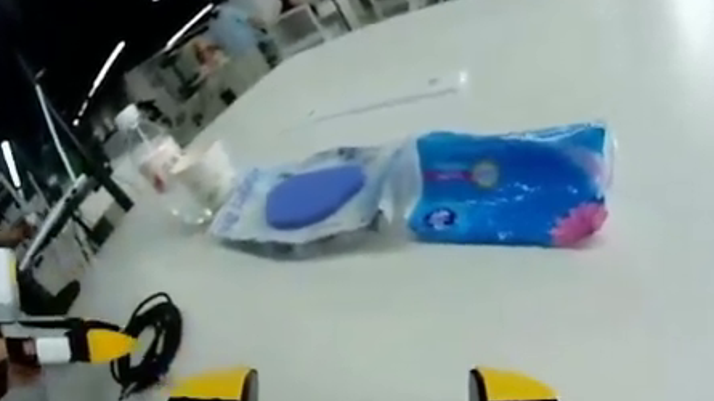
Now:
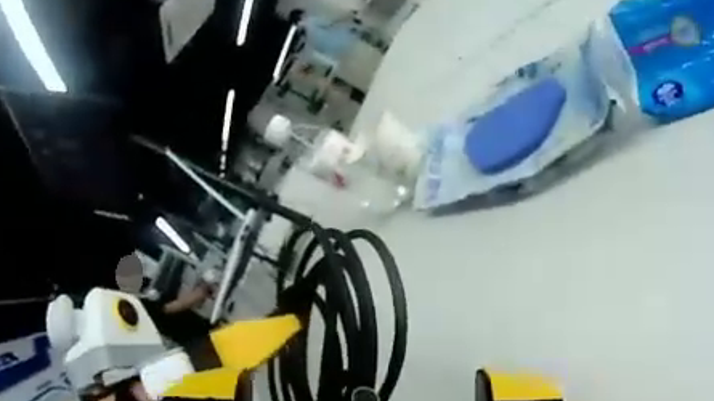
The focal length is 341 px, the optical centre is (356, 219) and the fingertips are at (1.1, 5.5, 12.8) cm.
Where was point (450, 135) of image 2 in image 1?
[260, 181]
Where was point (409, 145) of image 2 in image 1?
[227, 176]
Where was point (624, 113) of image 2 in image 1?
[390, 222]
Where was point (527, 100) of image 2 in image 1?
[331, 177]
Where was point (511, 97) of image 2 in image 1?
[322, 168]
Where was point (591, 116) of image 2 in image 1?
[363, 214]
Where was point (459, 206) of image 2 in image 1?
[242, 245]
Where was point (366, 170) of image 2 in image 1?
[183, 184]
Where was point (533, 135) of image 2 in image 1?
[320, 210]
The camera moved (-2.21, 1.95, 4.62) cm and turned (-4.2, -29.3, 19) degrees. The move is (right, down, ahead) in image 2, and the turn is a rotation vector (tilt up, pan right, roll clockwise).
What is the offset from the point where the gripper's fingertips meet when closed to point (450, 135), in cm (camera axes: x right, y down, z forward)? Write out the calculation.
Match in image 1: (260, 181)
Lens distortion: too large to triangulate
Depth ≈ 32.5 cm
Right of the camera ≈ 9.4 cm
Down from the camera ≈ -8.4 cm
From the fingertips = (right, down, depth) − fingertips = (9.4, -8.4, 32.5) − (1.1, 5.5, 12.8) = (8.3, -13.9, 19.7) cm
If I closed now, would that point be between the fingertips? no
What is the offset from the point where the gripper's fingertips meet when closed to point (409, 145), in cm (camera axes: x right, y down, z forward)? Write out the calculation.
Match in image 1: (227, 176)
Lens distortion: too large to triangulate
Depth ≈ 32.9 cm
Right of the camera ≈ 5.3 cm
Down from the camera ≈ -7.4 cm
From the fingertips = (right, down, depth) − fingertips = (5.3, -7.4, 32.9) − (1.1, 5.5, 12.8) = (4.2, -12.9, 20.1) cm
If I closed now, would that point be between the fingertips? no
